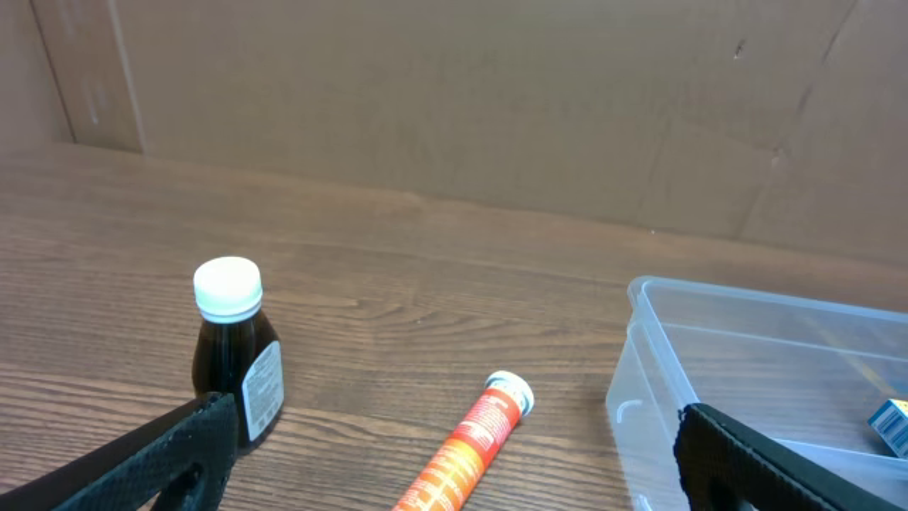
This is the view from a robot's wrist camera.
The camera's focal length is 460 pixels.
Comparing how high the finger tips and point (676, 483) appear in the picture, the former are higher.
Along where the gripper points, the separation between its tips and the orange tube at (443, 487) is 8.4 cm.
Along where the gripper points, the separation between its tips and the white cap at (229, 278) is 11.8 cm.
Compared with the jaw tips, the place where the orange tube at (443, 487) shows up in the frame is lower.
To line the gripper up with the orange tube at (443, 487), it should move 0.6 cm left and 13.1 cm down.
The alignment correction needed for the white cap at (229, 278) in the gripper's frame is 10.6 cm left and 3.2 cm down.
